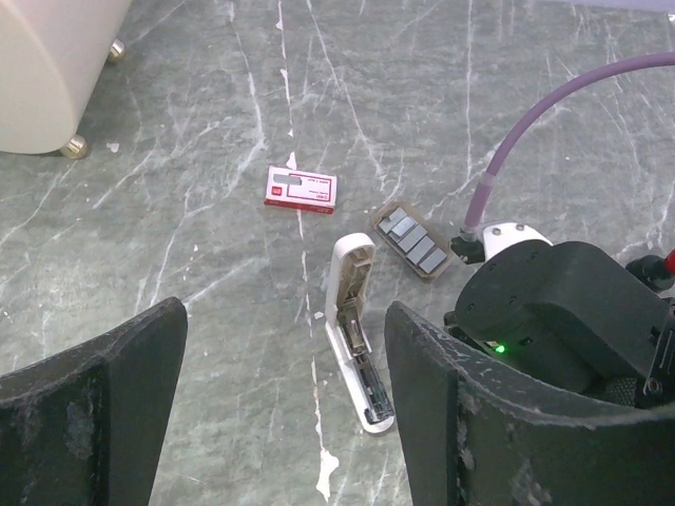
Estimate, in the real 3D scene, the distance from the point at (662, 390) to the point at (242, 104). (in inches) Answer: 17.1 inches
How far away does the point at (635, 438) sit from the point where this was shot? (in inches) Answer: 1.8 inches
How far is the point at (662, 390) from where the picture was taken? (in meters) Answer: 0.189 meters
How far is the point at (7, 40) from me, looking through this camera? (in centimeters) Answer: 26.3 centimeters
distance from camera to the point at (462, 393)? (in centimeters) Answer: 8.1 centimeters
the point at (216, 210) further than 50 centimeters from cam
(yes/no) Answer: no
